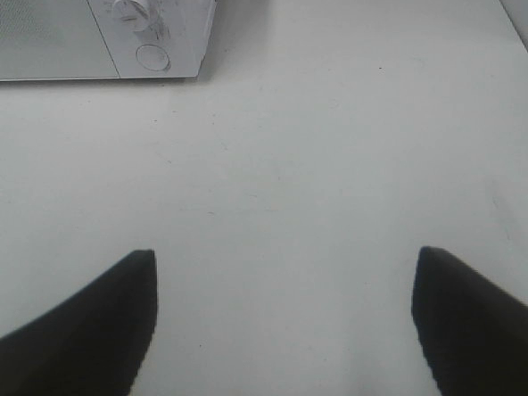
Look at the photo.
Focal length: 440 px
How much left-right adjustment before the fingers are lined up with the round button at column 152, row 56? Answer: left by 14.0 centimeters
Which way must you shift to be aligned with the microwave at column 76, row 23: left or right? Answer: left
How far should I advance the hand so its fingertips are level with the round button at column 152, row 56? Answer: 41.1 centimeters
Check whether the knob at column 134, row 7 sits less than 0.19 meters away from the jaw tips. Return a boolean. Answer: false
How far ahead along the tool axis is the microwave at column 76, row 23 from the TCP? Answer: 39.5 centimeters
